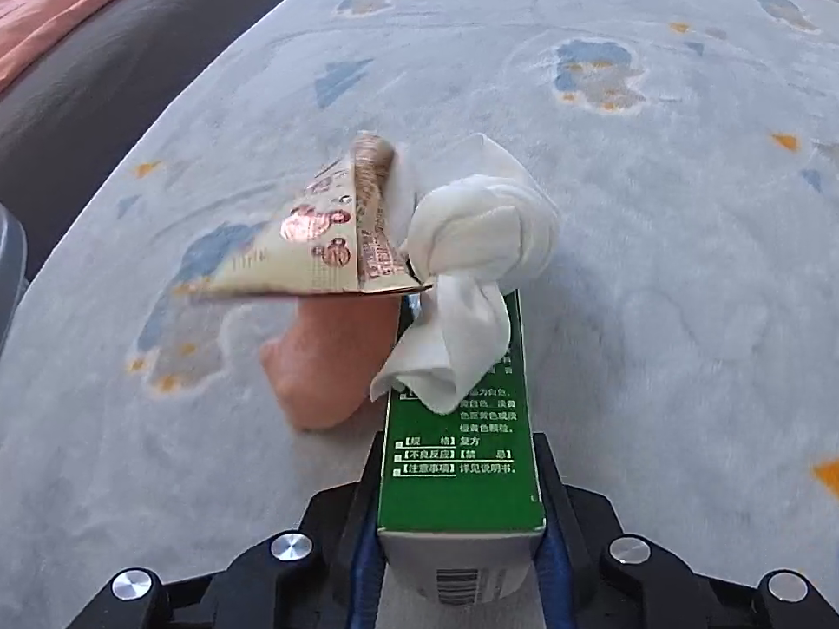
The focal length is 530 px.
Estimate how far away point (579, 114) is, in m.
0.241
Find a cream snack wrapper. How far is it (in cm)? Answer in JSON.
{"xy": [327, 245], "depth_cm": 11.8}
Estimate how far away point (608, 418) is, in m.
0.150
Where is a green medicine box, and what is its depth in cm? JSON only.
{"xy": [462, 519], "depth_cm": 8.8}
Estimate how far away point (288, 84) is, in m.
0.286
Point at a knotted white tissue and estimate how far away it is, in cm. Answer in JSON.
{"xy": [481, 232], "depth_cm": 10.7}
